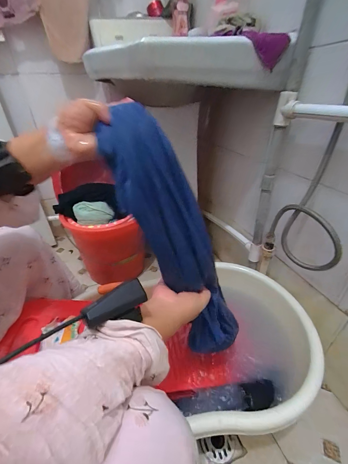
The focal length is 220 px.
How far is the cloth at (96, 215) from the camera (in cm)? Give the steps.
Endpoints: (73, 213), (114, 213)
Physical size ≈ 13.5 cm
Size in pixels = 114 − 73 = 41 px
Distance from the camera = focal length × physical size / size in pixels = 220 × 13.5 / 41 = 72.4 cm
